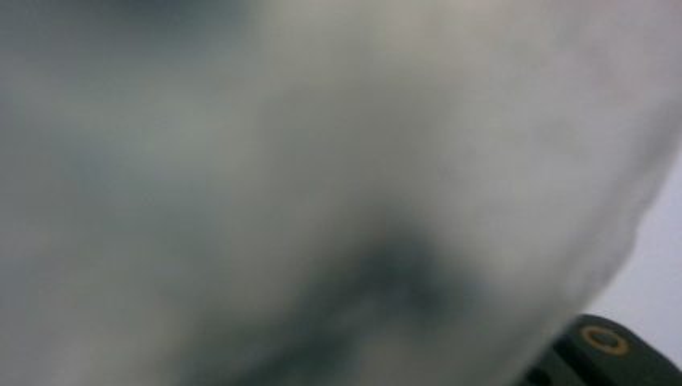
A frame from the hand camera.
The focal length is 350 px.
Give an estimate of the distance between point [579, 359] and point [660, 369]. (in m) 0.010 metres.
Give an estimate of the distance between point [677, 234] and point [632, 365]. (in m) 0.136 metres.
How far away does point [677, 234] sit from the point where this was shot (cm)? 14.4 centimetres.
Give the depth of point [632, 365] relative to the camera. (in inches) 1.9 inches.
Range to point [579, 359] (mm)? 51 millimetres.
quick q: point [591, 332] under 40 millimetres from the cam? No.
